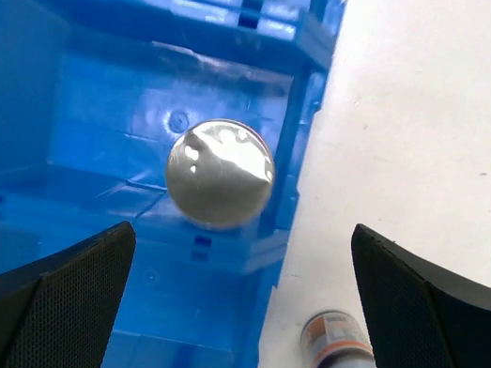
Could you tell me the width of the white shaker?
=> about 56 millimetres
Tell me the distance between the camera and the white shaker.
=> about 192 millimetres
